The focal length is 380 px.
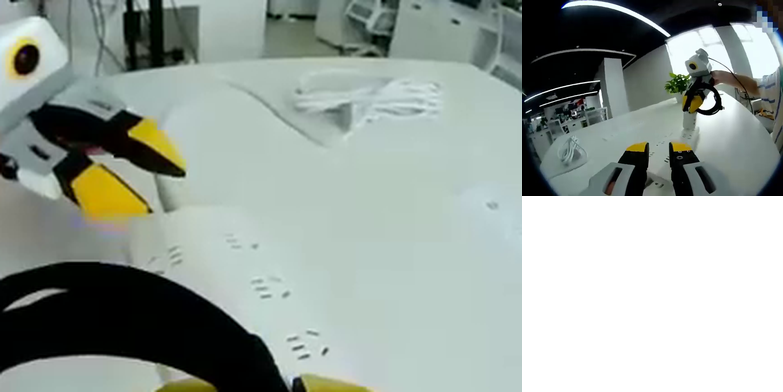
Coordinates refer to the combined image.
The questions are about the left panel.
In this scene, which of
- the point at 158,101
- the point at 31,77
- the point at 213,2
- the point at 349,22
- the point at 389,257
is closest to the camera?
the point at 31,77

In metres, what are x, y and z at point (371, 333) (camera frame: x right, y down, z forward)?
(0.075, 0.093, 0.242)

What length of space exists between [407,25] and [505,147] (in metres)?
2.563

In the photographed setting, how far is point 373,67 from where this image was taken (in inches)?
27.43

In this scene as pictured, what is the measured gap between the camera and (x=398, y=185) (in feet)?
1.271

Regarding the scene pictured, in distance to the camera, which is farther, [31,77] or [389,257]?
[389,257]

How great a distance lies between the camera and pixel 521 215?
36.1cm

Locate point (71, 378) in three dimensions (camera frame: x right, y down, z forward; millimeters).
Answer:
(-117, 110, 194)

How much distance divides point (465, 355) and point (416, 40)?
111.33 inches

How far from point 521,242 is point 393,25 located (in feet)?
10.174

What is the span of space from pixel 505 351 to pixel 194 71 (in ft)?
1.948

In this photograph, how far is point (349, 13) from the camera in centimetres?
317.7

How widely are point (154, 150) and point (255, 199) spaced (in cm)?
13.3

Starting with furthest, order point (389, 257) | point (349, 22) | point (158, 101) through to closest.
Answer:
point (349, 22) → point (158, 101) → point (389, 257)

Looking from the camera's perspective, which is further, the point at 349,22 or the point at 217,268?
the point at 349,22

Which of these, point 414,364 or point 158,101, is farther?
point 158,101

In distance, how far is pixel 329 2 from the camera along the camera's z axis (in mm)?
3506

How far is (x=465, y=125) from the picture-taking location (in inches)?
20.88

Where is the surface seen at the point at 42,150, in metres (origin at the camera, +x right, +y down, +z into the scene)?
(-0.146, -0.031, 0.226)

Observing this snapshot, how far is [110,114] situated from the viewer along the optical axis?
253mm

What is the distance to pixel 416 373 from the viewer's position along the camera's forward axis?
218 millimetres

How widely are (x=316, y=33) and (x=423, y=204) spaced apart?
3860 mm

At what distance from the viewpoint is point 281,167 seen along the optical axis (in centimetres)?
40.1
